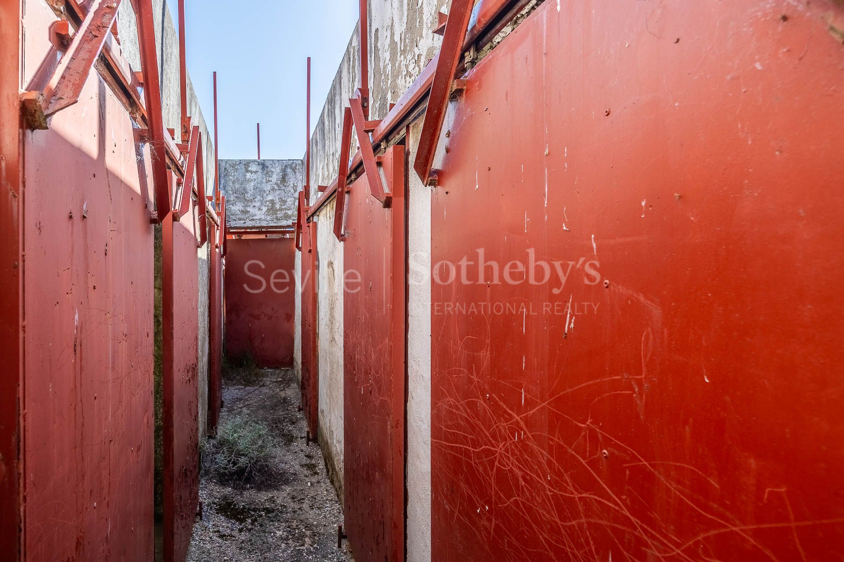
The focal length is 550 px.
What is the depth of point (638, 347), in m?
1.286
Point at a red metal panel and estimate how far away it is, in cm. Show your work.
Position in the image: (309, 329)
Edges: (309, 222), (312, 438)
Span in the image = √((312 - 309)² + (438 - 222)²) = 216 px
True span ≈ 189.6 cm
Depth = focal length × true span / span in the image = 550 × 189.6 / 216 = 482.8 cm
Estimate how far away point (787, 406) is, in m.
1.130
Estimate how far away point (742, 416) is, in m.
1.167
